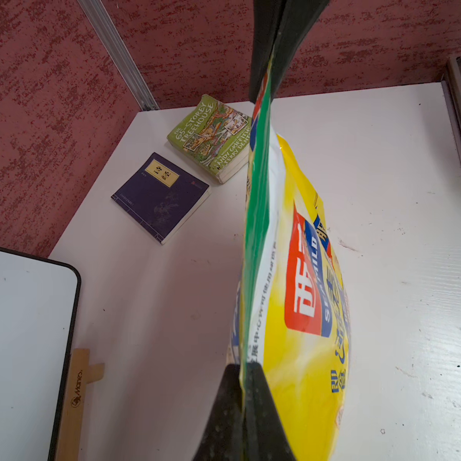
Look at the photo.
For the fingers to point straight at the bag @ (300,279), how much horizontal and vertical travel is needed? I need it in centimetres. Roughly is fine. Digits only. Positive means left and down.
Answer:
(-3, -1)
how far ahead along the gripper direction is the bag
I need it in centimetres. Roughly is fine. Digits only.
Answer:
5
